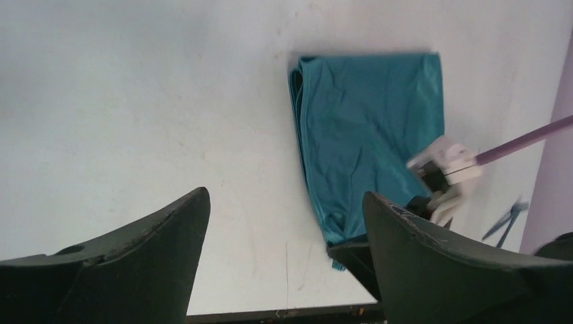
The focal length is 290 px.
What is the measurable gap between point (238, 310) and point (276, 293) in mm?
42

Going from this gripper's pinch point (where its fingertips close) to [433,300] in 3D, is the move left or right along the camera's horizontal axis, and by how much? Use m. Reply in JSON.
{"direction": "right", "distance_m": 0.041}

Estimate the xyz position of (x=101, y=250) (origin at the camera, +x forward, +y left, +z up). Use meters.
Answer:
(0.073, 0.047, -0.022)

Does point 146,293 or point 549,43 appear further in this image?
point 549,43

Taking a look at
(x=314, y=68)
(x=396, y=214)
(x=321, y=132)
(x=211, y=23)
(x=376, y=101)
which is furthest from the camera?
(x=376, y=101)

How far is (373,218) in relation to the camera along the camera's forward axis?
132mm

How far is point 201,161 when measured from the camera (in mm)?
241

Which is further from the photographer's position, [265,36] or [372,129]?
[372,129]

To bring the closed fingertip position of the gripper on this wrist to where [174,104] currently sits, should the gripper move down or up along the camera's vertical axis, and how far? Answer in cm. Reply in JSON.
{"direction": "up", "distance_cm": 6.3}

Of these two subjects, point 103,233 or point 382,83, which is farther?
point 382,83

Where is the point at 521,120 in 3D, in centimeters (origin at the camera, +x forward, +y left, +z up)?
(59.1, -48.1, 8.8)

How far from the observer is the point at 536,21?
566mm

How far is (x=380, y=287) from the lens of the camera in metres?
0.122

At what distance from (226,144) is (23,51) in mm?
140

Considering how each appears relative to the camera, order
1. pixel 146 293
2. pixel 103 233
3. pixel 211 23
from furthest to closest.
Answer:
pixel 211 23, pixel 103 233, pixel 146 293

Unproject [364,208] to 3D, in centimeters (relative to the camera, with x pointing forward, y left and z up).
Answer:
(14.7, -3.9, -2.3)

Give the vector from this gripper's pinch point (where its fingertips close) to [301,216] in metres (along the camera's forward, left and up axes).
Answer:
(0.157, -0.015, -0.038)

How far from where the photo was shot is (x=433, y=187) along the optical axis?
0.204 m

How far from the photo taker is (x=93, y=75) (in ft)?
0.633

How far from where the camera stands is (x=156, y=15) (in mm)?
208

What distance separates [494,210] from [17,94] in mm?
713

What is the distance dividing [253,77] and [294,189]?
0.383 feet

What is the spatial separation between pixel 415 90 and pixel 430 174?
20.7 centimetres

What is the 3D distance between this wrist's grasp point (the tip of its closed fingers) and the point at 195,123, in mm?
122

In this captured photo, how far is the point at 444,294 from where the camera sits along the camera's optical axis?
2.86 inches

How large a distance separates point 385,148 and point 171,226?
0.307 meters

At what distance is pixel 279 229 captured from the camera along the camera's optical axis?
29.4 centimetres
